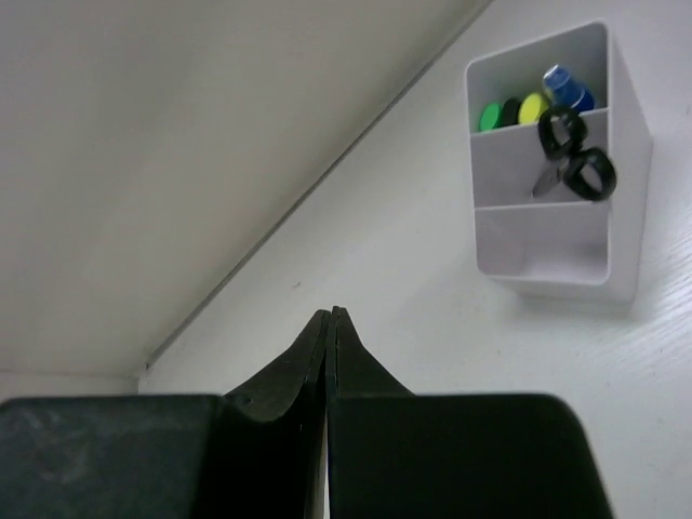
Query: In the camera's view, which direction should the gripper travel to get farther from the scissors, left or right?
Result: Left.
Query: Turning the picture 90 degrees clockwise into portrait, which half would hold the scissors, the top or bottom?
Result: Bottom.
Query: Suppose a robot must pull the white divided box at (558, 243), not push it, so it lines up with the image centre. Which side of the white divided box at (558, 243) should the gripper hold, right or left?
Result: Left.
